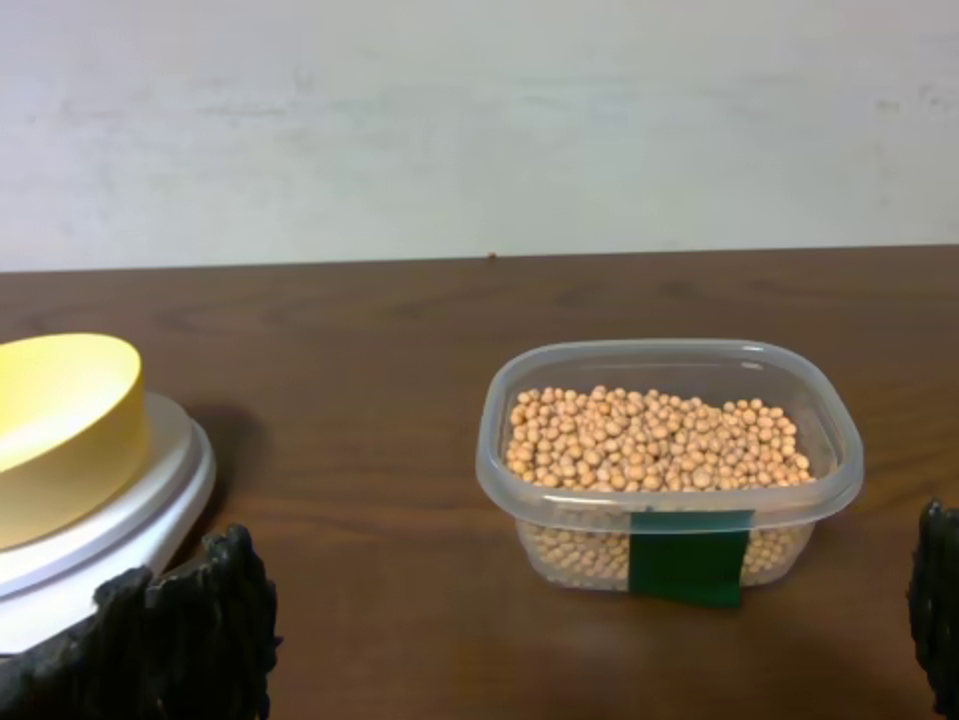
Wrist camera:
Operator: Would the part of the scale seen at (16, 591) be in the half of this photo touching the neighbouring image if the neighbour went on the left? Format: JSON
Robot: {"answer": "yes"}
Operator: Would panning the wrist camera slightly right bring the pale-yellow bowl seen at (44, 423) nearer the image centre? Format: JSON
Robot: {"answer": "no"}
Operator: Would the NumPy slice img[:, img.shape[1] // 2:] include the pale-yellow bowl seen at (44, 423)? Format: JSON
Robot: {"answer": "no"}
